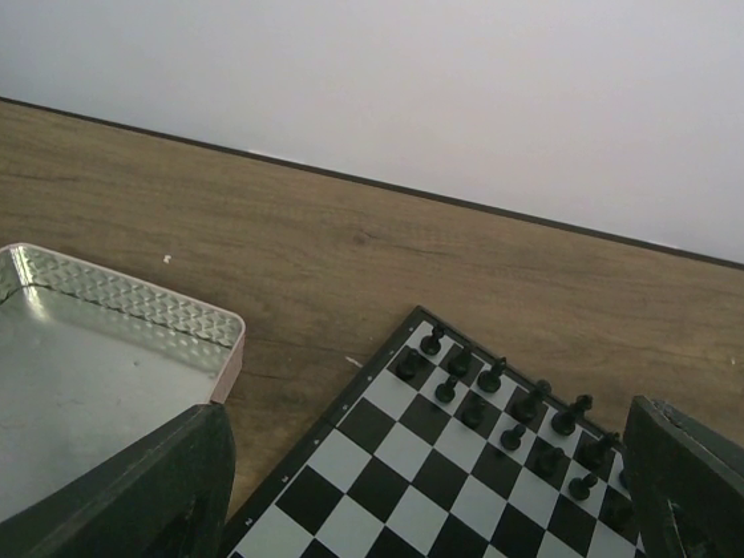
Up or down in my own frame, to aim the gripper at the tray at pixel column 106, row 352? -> Down
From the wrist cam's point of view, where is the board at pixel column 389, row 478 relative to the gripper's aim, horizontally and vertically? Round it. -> Left by 3 cm; down by 22 cm
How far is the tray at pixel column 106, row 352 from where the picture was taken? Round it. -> 36 cm
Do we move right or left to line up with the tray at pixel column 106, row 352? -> Left
